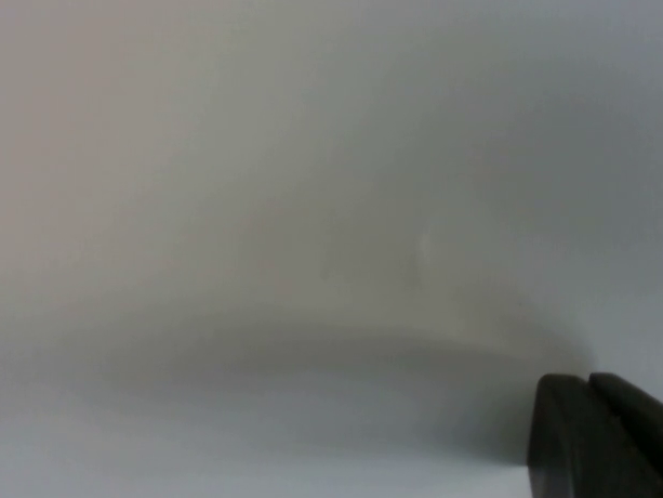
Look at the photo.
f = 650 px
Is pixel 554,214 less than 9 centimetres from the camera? nope
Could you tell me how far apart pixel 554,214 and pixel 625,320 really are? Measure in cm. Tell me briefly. Estimated: 2.3 centimetres.
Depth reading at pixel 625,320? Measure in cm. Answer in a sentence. That's 12.0 centimetres.
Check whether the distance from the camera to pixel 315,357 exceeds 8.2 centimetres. yep
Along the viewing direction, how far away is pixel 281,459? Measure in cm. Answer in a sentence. Pixel 281,459 sits about 11.2 centimetres away.
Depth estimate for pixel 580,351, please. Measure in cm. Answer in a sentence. It's roughly 12.0 centimetres from the lens.
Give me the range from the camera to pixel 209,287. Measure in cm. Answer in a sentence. Pixel 209,287 sits about 11.1 centimetres away.
